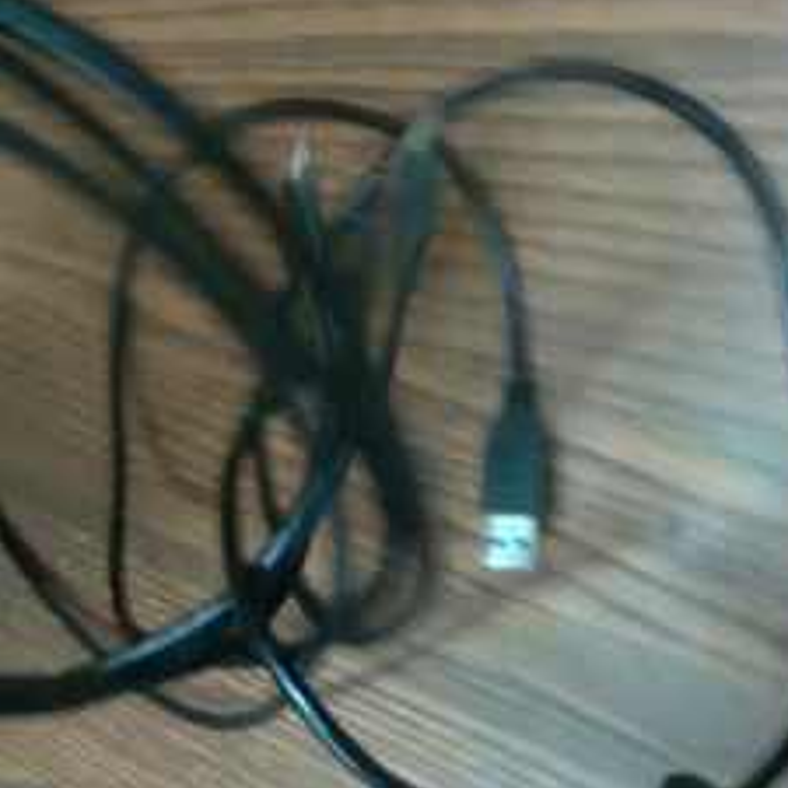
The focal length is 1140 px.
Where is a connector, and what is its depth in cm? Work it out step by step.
Pixel: (516, 471)
Endpoints: (516, 383), (516, 569)
Size in the image = 569 − 383 = 186 px
Physical size ≈ 4.7 cm
Depth = focal length × physical size ÷ size in the image = 1140 × 4.7 ÷ 186 = 28.8 cm
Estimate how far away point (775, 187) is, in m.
0.266
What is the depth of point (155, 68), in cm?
35.2
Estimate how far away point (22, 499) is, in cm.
37.1
